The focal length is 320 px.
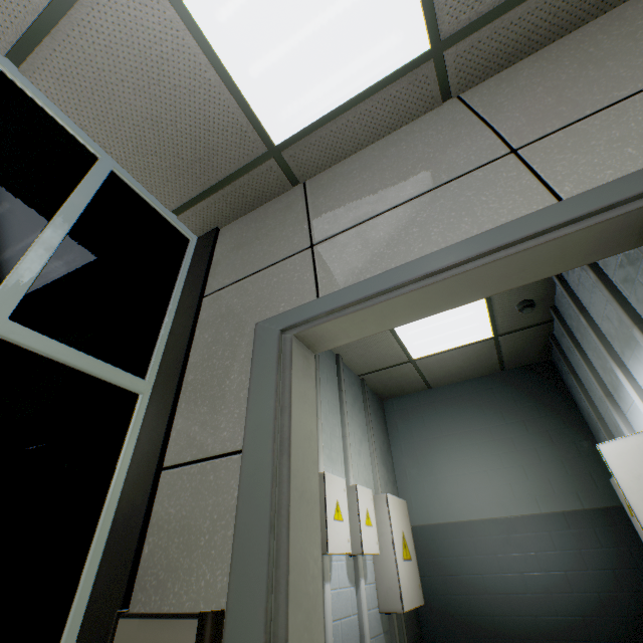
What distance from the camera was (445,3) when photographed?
4.91ft

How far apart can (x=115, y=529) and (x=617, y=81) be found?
2.72 metres

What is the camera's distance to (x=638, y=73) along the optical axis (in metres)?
1.26

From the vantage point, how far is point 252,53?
1.61 meters

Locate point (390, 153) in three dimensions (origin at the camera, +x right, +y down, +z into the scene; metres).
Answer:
(0.39, -0.96, 1.83)

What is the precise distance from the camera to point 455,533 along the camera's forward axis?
379 cm

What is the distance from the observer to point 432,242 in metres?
1.32

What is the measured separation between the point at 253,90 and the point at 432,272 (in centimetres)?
142

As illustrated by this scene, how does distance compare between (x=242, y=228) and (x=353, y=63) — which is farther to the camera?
(x=242, y=228)

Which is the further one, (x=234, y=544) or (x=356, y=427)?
(x=356, y=427)

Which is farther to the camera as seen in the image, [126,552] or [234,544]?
[126,552]

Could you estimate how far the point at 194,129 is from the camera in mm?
1870

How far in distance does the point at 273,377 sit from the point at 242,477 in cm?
38

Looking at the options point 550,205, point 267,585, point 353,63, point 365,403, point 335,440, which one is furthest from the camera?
point 365,403

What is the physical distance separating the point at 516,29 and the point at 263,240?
5.49 feet

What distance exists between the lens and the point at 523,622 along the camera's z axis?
10.4ft

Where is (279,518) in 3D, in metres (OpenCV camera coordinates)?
(-0.13, 0.63, 1.02)

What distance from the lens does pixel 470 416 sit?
436 centimetres

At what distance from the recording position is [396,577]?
2.87 metres

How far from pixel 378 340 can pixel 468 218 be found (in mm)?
2490

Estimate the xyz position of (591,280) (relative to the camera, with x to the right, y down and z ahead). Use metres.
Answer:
(1.96, -0.29, 2.33)

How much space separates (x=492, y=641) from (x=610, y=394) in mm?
2715

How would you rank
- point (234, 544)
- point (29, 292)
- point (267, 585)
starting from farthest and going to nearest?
point (29, 292), point (234, 544), point (267, 585)
